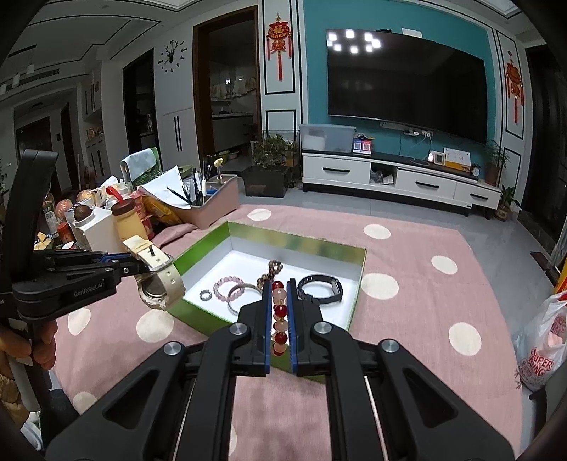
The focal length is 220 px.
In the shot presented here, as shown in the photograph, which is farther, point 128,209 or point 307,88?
point 307,88

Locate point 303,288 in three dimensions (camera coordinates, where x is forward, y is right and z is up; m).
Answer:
(0.361, 0.039, -0.099)

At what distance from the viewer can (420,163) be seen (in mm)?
1574

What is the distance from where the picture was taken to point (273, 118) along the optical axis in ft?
6.697

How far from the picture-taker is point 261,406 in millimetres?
189

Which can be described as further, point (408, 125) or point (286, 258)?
point (408, 125)

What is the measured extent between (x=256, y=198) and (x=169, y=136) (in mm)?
1816

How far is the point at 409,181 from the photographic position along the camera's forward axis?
160.8 centimetres

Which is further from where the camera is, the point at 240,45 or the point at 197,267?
the point at 240,45

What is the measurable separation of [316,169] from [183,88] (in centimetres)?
204.7

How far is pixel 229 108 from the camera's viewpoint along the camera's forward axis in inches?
147.74

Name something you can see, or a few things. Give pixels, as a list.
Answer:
- brown bead bracelet (273,268)
- box (356,279)
- silver bangle (245,293)
- pink bead bracelet (227,284)
- small ring (205,295)
- plastic bag (542,337)

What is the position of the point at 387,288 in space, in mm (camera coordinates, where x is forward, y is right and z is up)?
(347, 190, -103)

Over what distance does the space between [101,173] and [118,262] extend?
13.870 feet

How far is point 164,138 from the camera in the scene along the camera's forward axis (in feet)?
8.614

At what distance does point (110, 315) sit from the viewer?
28.5 centimetres

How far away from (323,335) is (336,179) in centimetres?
188.9

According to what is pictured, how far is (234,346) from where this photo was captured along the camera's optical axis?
68mm
